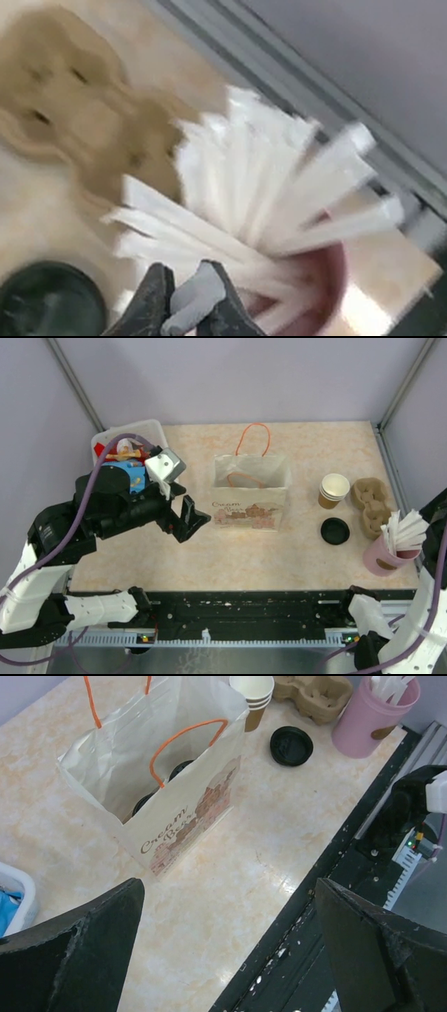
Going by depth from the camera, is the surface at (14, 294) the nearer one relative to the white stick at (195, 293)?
Nope.
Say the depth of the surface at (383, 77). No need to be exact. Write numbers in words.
Fifty-two centimetres.
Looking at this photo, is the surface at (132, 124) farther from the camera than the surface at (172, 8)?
Nope.
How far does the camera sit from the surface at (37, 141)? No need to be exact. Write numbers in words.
Fifty centimetres.
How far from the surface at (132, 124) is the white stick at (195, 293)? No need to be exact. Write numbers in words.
Thirty-nine centimetres.
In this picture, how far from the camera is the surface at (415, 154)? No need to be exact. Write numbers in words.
Fifty-seven centimetres.
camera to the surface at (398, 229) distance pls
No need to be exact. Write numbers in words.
Fifty-four centimetres.
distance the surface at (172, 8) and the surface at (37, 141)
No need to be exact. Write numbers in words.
Nineteen centimetres.
